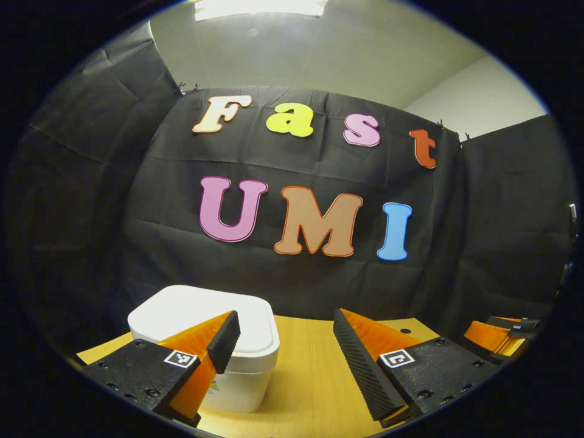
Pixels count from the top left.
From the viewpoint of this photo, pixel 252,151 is 78cm away.
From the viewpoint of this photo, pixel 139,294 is 70cm away.
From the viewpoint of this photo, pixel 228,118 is 79cm away.
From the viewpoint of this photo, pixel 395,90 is 132cm away.
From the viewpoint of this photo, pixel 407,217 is 73cm away.
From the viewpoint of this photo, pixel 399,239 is 73cm away.
